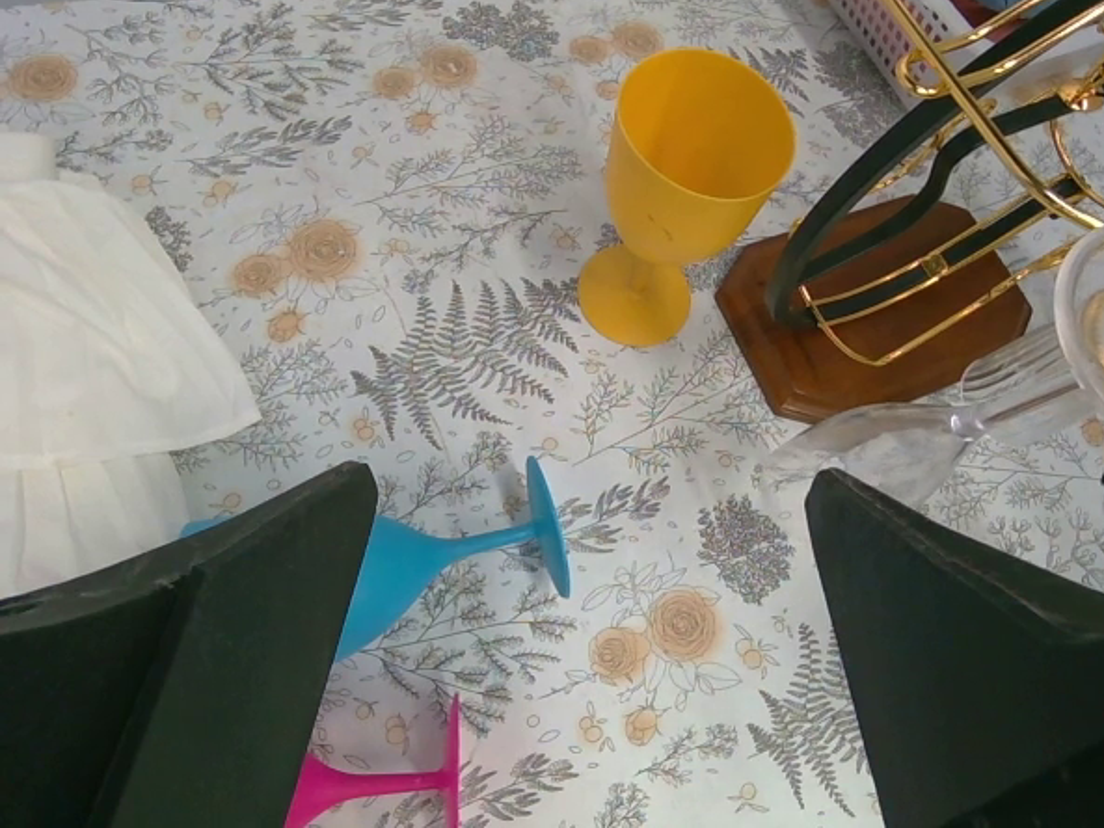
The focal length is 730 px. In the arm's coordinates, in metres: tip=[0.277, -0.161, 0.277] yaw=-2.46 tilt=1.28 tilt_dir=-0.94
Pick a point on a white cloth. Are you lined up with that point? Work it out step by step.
White cloth: pixel (118, 376)
Spot straight below the gripper: (506, 612)
Gap right in the image ≈ -0.212 m
Gap up in the image ≈ 0.114 m
Image right, in the arm's axes = (cos(yaw), sin(yaw)) = (cos(-2.46), sin(-2.46)) = (-0.777, -0.630)
Image up, in the arm's axes = (-sin(yaw), cos(yaw)) = (0.630, -0.777)
Move = gap right × image right + gap up × image up = -0.212 × (-0.777, -0.630) + 0.114 × (0.630, -0.777) = (0.237, 0.045) m
Goal = tip + move = (0.277, -0.161) + (0.237, 0.045) = (0.514, -0.116) m
Length of the move = √(0.237² + 0.045²) = 0.241 m
Lined up (within 0.02 m)? 0.241 ≥ 0.02, so no
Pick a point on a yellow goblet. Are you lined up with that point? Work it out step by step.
Yellow goblet: pixel (700, 149)
Spot straight below the gripper: (506, 612)
Gap right in the image ≈ 0.082 m
Gap up in the image ≈ 0.219 m
Image right, in the arm's axes = (cos(yaw), sin(yaw)) = (cos(-2.46), sin(-2.46)) = (-0.777, -0.630)
Image up, in the arm's axes = (-sin(yaw), cos(yaw)) = (0.630, -0.777)
Move = gap right × image right + gap up × image up = 0.082 × (-0.777, -0.630) + 0.219 × (0.630, -0.777) = (0.074, -0.222) m
Goal = tip + move = (0.277, -0.161) + (0.074, -0.222) = (0.351, -0.383) m
Length of the move = √(0.074² + (-0.222)²) = 0.234 m
Lined up (within 0.02 m)? 0.234 ≥ 0.02, so no
